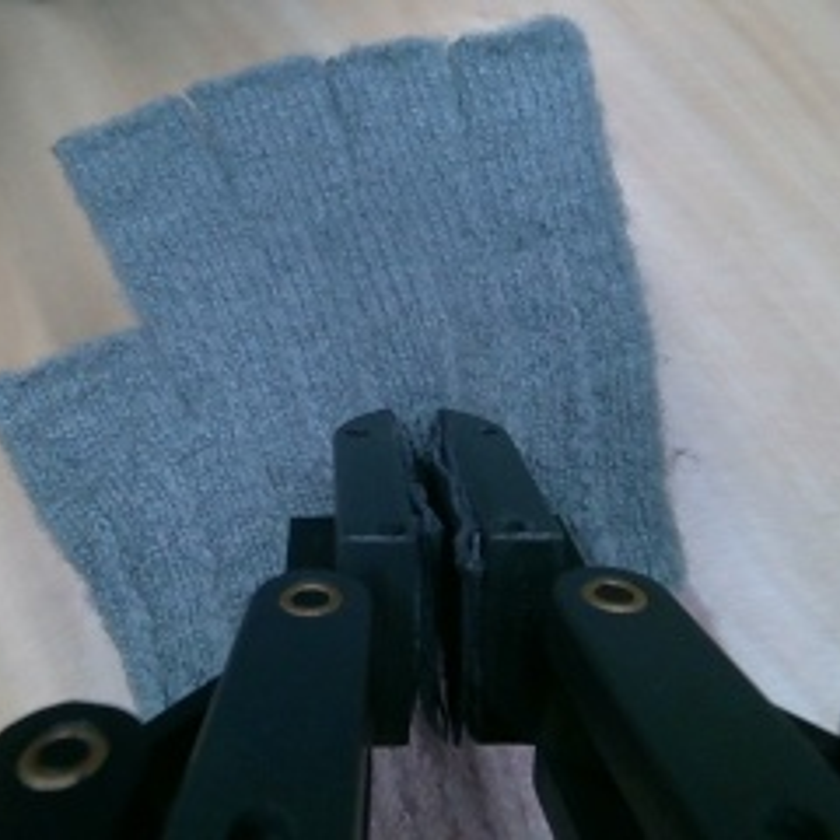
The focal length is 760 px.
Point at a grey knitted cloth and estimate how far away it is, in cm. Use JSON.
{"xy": [351, 208], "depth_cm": 11.1}
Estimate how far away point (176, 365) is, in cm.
10.5
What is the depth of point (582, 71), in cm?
12.1
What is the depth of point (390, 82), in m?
0.117
